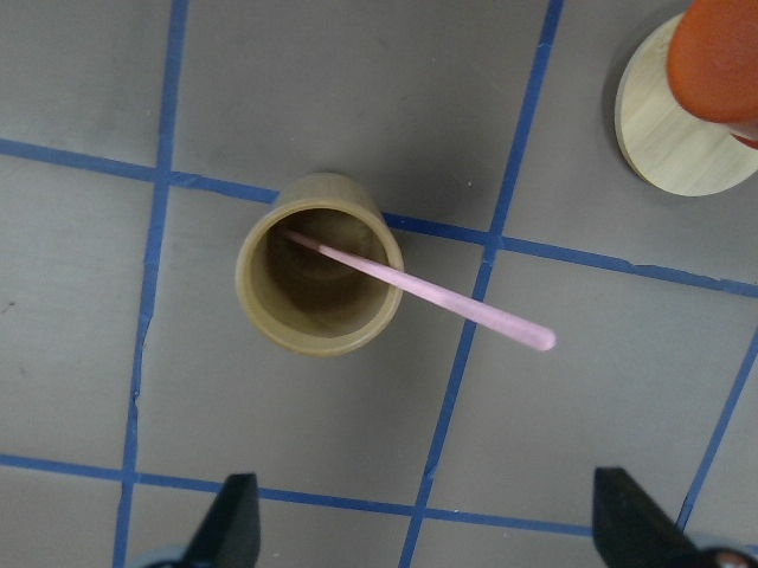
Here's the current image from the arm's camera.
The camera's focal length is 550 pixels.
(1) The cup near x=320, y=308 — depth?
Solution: 33.6 cm.
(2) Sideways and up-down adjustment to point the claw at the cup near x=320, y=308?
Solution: Left: 5.0 cm, then up: 2.7 cm.
